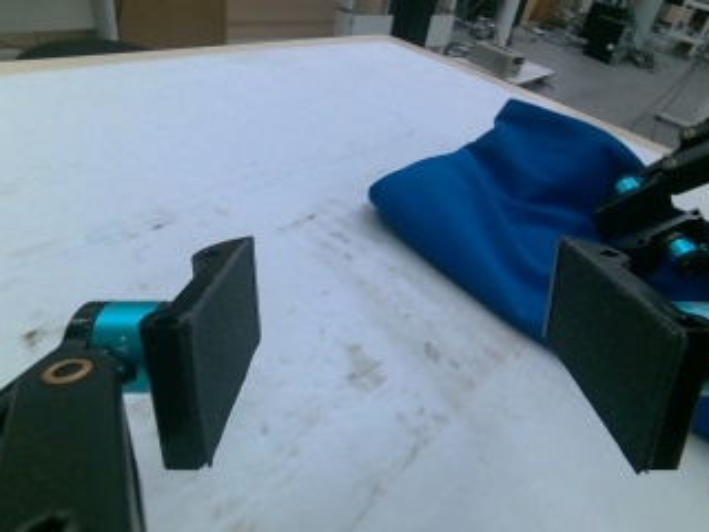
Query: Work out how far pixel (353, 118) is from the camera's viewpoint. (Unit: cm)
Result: approximately 37.8cm
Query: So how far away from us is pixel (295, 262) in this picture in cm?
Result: approximately 22.7cm
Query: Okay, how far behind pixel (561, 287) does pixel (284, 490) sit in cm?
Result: approximately 3.6cm
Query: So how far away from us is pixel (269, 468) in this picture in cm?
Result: approximately 14.7cm
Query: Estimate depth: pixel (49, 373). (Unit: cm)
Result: approximately 6.7cm
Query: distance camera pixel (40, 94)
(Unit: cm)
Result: approximately 31.5cm
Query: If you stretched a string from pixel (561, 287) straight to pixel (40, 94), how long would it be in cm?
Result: approximately 34.7cm
